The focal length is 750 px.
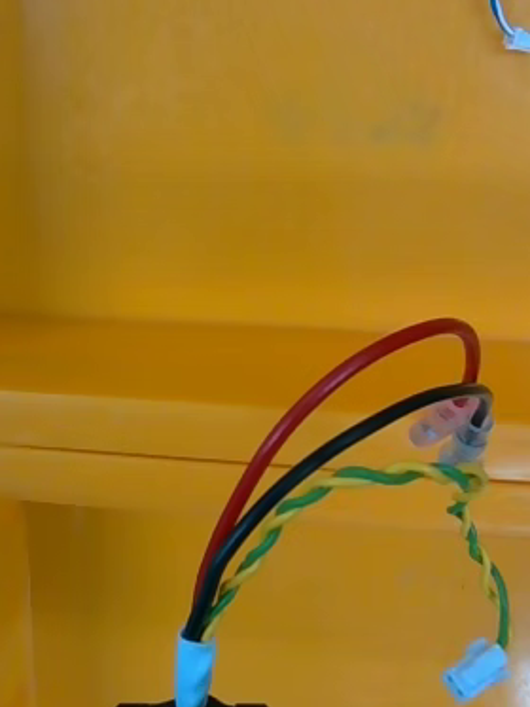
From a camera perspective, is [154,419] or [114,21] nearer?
[154,419]

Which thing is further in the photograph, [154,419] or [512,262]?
[512,262]

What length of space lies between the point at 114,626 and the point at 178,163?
0.173 m

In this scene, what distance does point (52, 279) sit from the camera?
244 mm

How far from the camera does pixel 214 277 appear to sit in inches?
9.53

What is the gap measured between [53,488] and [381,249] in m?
0.122

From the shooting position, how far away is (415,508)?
7.60 inches

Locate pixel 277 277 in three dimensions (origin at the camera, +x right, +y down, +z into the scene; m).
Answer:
(0.004, -0.024, 0.241)

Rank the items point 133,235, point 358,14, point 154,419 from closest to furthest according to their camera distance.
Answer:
1. point 154,419
2. point 358,14
3. point 133,235

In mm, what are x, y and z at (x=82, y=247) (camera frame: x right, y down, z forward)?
(-60, -35, 241)

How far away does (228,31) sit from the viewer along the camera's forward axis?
0.728 feet

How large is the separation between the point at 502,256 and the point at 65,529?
17.8cm

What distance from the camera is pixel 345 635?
0.904 feet

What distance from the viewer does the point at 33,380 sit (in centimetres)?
19.5

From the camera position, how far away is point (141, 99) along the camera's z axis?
8.98 inches

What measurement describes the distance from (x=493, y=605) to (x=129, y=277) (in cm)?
17.1

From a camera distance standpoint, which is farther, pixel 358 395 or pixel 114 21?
pixel 114 21

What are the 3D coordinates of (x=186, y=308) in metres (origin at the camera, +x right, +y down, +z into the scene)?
(-0.026, -0.015, 0.245)

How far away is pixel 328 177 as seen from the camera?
0.232m

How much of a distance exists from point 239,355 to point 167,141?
0.071 m

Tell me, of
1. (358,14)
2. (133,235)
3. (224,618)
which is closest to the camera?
(358,14)

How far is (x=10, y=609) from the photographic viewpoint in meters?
0.266

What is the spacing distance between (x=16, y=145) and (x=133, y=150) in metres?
0.038
